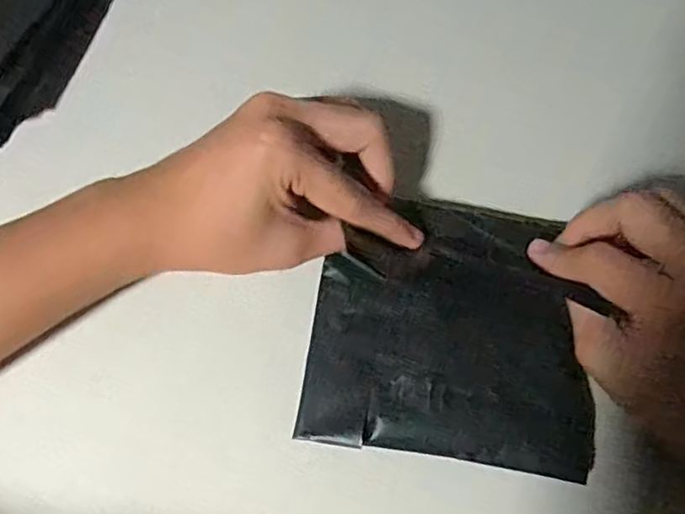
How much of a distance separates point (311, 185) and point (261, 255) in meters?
0.04

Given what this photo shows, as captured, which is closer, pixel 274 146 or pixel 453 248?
pixel 274 146

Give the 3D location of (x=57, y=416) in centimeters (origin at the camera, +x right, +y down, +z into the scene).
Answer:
(-13.8, 7.8, 29.7)

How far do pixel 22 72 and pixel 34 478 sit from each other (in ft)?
0.69

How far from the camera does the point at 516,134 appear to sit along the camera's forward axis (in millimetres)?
536

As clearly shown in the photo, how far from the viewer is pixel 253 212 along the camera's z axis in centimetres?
27.4

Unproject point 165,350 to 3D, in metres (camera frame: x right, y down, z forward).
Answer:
(-0.091, 0.048, 0.313)

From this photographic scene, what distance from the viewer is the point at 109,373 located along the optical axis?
0.31 metres

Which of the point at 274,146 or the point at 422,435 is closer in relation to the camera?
the point at 274,146

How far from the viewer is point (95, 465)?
0.971 ft

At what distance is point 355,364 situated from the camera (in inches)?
11.91

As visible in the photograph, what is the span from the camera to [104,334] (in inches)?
12.11

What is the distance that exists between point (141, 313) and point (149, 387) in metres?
0.04

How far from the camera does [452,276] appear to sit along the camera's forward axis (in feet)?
1.01

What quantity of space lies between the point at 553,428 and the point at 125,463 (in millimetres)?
210

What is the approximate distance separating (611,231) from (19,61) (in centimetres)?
31.7

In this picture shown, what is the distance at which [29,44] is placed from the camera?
0.34 m

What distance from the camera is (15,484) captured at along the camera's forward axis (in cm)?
28.6

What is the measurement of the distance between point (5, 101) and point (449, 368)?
273mm

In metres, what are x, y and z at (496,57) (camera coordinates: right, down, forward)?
(0.137, -0.177, 0.543)
